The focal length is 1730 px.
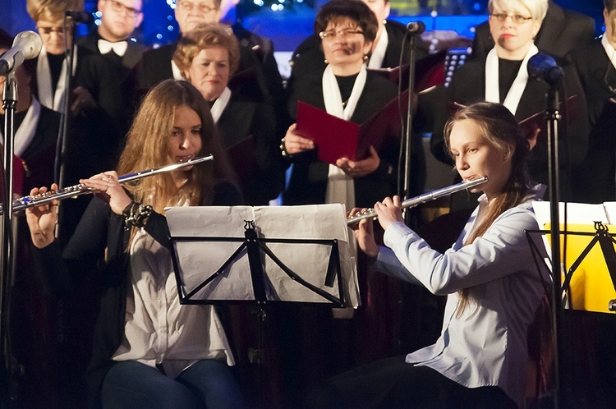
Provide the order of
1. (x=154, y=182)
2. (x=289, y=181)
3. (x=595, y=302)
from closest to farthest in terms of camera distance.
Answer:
(x=595, y=302)
(x=154, y=182)
(x=289, y=181)

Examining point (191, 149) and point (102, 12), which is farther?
point (102, 12)

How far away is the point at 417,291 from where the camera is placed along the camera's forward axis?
707cm

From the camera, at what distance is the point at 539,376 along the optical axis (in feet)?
20.1

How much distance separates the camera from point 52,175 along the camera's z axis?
730 centimetres

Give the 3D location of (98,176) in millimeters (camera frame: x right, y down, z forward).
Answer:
(-713, -93, 5867)

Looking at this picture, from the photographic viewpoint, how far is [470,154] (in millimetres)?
5684

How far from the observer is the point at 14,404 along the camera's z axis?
5992 millimetres

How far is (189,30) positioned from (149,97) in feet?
3.44

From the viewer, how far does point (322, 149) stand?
690cm

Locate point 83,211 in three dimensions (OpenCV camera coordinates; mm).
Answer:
(-961, 30, 7387)

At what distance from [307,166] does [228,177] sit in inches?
36.2

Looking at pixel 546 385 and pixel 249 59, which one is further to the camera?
pixel 249 59

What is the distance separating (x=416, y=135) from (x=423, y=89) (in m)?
0.37

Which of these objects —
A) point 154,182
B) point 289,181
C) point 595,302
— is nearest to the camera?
point 595,302

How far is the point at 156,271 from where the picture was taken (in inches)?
234

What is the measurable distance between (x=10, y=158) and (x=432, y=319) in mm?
2482

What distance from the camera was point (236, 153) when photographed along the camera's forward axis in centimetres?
700

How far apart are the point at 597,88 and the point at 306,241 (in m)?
2.11

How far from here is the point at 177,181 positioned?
6.22 metres

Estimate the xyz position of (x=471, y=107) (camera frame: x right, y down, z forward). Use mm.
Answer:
(548, -324, 5805)

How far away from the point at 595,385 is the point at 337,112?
1.62 meters

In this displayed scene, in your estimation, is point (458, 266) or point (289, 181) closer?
point (458, 266)
